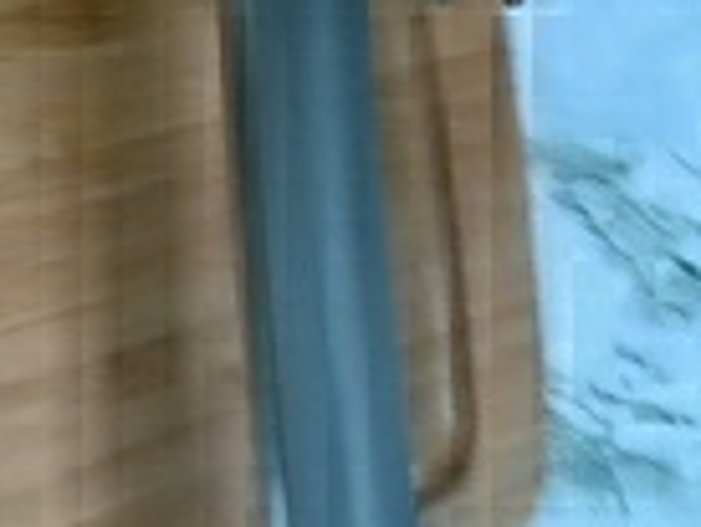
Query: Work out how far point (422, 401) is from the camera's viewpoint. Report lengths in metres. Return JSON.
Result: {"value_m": 0.256}
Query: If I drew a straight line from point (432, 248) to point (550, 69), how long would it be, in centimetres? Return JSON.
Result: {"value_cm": 5.8}
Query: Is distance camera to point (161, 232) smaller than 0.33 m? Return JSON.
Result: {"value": true}
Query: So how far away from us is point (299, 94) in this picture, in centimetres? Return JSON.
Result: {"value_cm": 18.5}
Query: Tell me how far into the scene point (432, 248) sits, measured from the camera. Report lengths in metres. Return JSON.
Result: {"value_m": 0.259}
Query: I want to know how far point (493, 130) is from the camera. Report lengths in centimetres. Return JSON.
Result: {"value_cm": 26.6}
